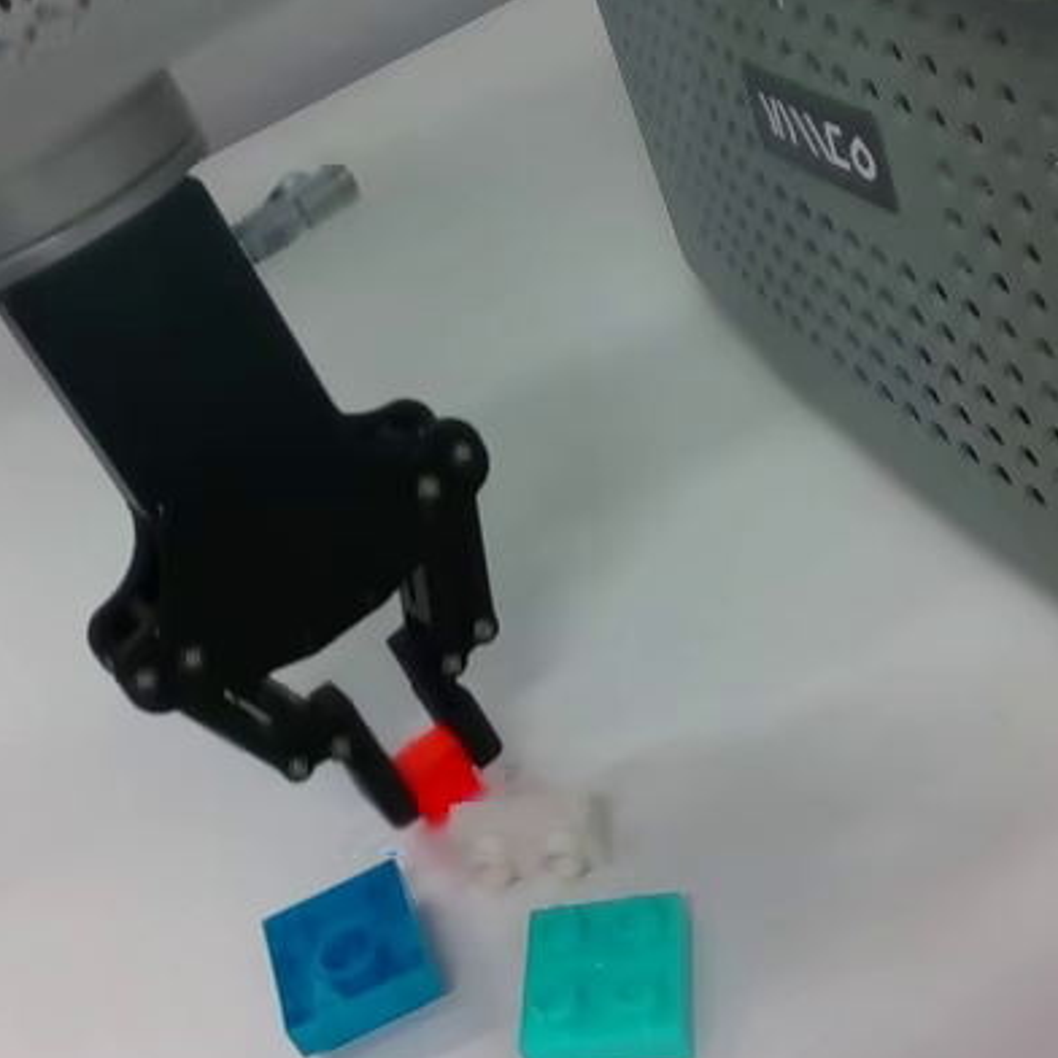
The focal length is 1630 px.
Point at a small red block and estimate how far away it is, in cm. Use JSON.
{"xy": [438, 775], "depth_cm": 36.2}
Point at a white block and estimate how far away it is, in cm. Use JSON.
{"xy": [533, 835], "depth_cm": 35.3}
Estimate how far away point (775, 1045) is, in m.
0.299
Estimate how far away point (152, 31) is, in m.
0.243
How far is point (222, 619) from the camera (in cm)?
30.5
